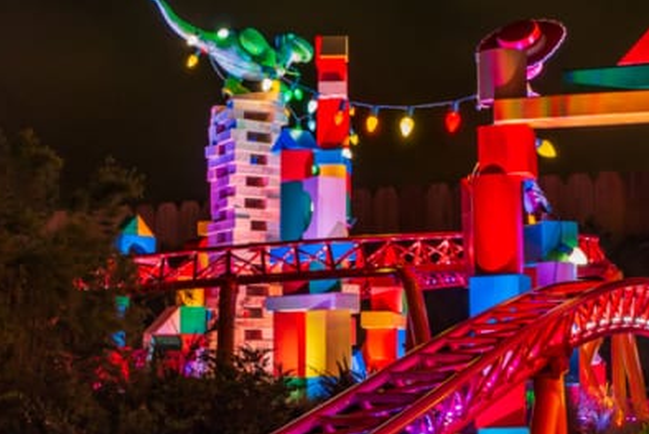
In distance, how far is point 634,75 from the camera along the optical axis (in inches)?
600

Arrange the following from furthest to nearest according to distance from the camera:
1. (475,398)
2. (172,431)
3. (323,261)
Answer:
(323,261) > (172,431) > (475,398)

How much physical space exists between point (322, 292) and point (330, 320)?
1.79ft

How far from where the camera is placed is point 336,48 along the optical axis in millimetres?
21264

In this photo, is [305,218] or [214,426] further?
[305,218]

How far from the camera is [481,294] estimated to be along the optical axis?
601 inches

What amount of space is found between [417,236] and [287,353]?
11.4ft

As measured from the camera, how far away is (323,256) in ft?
69.9

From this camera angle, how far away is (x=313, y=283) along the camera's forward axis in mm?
21559

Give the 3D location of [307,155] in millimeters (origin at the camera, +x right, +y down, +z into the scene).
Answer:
(-323, -1150, 22069)

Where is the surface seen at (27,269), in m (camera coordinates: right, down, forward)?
(-3.19, 0.57, 12.59)

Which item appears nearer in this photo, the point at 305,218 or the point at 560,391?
the point at 560,391

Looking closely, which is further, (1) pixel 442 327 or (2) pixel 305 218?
(1) pixel 442 327

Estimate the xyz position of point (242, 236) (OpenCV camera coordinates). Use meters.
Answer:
(-1.61, 0.39, 23.08)

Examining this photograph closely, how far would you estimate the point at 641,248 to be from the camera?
3184 cm

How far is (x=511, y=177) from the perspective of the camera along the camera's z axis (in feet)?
50.1

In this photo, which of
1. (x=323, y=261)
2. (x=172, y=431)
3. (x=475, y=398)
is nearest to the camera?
(x=475, y=398)

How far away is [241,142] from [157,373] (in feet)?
27.9

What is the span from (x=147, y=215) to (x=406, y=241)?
16.0 meters

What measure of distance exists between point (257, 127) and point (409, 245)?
383cm

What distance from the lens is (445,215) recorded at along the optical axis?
34722 millimetres

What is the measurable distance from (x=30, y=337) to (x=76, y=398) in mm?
840

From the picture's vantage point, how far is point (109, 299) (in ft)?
44.2
